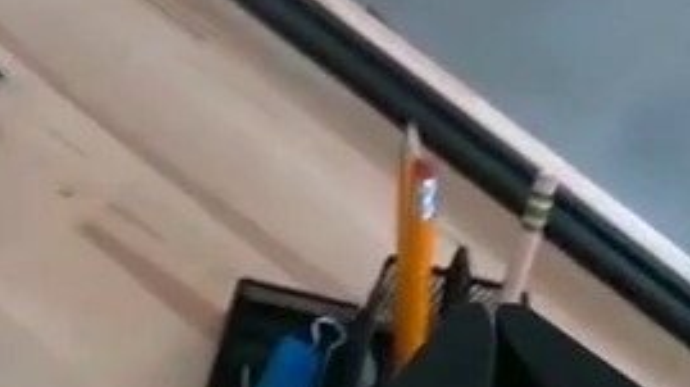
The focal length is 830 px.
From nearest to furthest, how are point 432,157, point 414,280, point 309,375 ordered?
point 414,280 < point 309,375 < point 432,157

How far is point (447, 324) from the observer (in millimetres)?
96

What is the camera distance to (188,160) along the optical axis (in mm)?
411

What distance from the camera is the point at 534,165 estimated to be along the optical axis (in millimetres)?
419

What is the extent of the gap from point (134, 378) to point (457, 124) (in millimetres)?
198

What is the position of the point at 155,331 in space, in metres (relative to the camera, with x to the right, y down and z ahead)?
(-0.082, 0.061, 0.375)

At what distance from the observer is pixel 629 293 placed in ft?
1.308

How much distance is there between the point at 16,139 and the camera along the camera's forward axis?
0.404m

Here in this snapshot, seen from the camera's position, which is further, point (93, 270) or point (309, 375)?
point (93, 270)

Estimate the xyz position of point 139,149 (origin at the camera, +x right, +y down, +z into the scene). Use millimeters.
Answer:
(-97, -21, 410)

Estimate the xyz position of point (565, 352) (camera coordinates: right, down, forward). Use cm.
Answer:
(2.3, 1.7, 8.5)

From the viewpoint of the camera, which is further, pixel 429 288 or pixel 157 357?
pixel 157 357

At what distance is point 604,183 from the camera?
1431 mm

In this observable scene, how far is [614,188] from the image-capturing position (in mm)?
1429

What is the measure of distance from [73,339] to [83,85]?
0.415 feet

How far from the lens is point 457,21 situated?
5.027 ft

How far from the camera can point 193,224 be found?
1.306 ft

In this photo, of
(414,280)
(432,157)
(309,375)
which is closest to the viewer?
(414,280)

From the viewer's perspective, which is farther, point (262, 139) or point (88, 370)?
point (262, 139)

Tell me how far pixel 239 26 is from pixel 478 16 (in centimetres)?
116.8

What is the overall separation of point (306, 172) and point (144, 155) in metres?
0.078

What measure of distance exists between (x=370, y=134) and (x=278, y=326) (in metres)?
0.118

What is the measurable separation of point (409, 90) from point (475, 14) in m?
1.170
